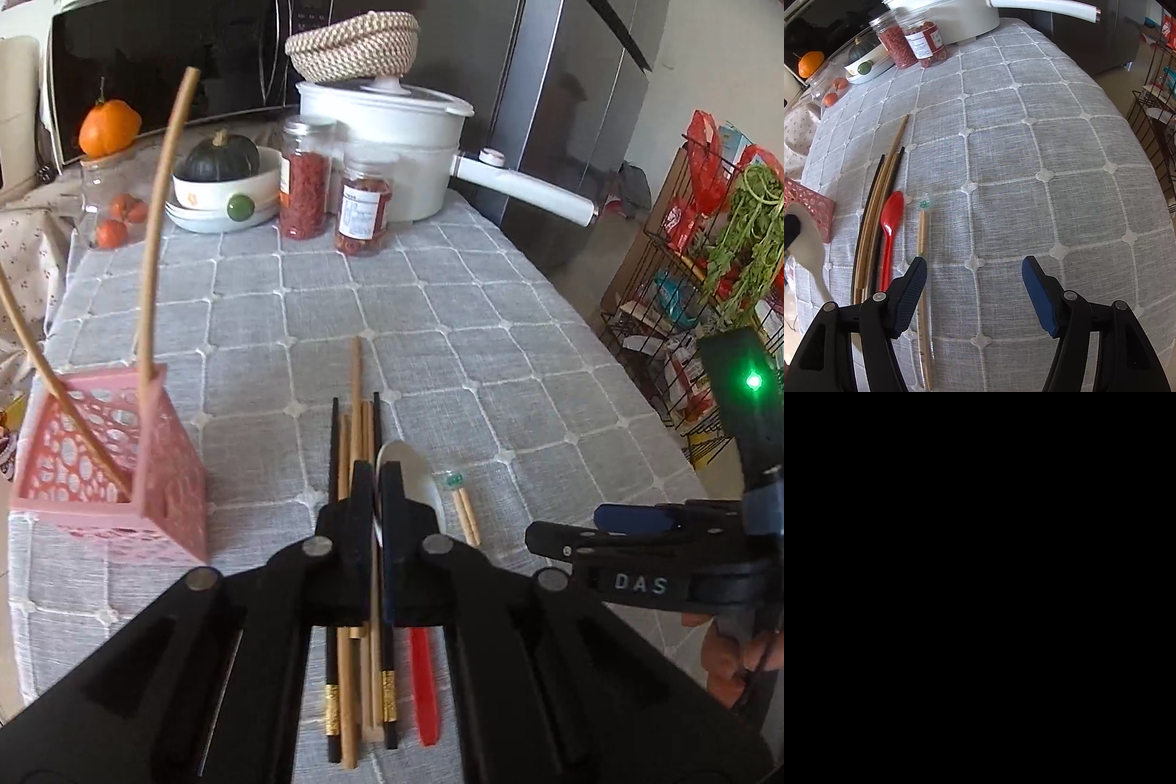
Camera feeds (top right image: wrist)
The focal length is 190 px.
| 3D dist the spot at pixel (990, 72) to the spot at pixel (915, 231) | 24 centimetres |
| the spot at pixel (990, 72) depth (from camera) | 24 centimetres |
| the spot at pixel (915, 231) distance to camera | 17 centimetres |
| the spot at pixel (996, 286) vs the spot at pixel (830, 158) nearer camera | the spot at pixel (996, 286) |
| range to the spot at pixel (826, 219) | 20 centimetres |
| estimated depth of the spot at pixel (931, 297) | 14 centimetres |
